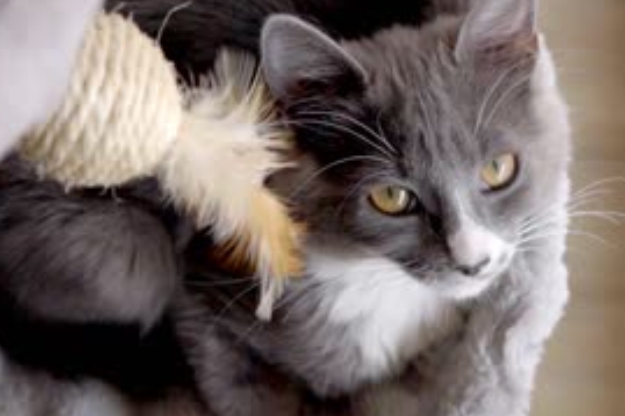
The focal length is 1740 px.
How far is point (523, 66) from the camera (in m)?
0.78
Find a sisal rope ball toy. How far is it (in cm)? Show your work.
Pixel: (175, 145)
Endpoints: (75, 70), (298, 233)
Span in the image = √((298 - 75)² + (233 - 70)²) = 276 px
Actual span ≈ 11.0 cm
Distance from the camera = focal length · actual span / span in the image = 1740 · 11.0 / 276 = 69.3 cm
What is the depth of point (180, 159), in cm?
69.3
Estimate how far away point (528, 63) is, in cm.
78.3
